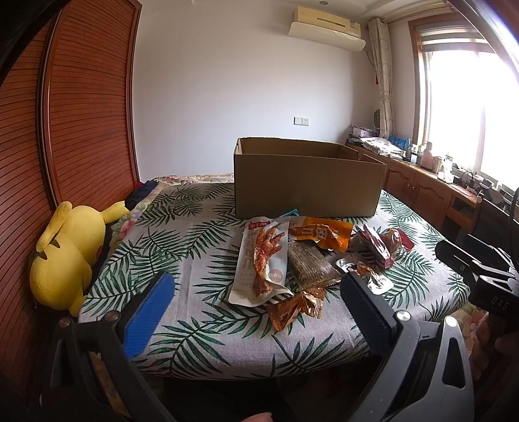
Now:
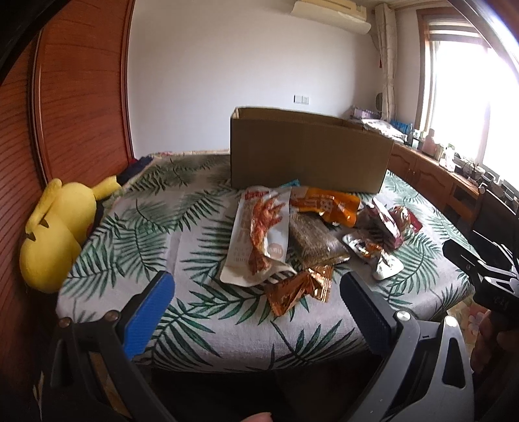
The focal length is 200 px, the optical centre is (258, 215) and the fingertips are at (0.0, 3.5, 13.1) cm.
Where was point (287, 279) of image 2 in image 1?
[285, 300]
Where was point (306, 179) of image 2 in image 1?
[304, 207]
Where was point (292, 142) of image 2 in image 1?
[290, 175]
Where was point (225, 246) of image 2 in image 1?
[232, 272]
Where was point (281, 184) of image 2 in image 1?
[281, 214]
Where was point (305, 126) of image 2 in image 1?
[302, 159]
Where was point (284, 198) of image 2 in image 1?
[284, 228]
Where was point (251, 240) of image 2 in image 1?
[254, 266]
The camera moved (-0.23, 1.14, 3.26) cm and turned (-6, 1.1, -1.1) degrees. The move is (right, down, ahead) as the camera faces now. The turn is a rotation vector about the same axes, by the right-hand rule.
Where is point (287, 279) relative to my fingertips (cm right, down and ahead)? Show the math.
In image 1: (285, 300)
Lens distortion: small
With the camera's turn undone = (285, 300) rotated by (6, -1.1, 1.1) degrees = (279, 277)
Parallax in x = 279 − 287 = -8 px, too small to triangulate
Depth ≈ 16.7 cm
Right of the camera ≈ 2.6 cm
Down from the camera ≈ 5.5 cm
From the fingertips = (right, down, depth) − fingertips = (2.6, 5.5, 16.7) − (0.0, 3.5, 13.1) = (2.6, 2.0, 3.6) cm
Between the fingers? no
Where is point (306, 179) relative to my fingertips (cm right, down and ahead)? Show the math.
In image 1: (304, 207)
Lens distortion: small
With the camera's turn undone = (304, 207) rotated by (6, -1.1, 1.1) degrees = (301, 187)
Parallax in y = 187 − 179 = 8 px, too small to triangulate
Depth ≈ 33.3 cm
Right of the camera ≈ 8.3 cm
Down from the camera ≈ -6.3 cm
From the fingertips = (right, down, depth) − fingertips = (8.3, -6.3, 33.3) − (0.0, 3.5, 13.1) = (8.3, -9.8, 20.2) cm
Between the fingers? no
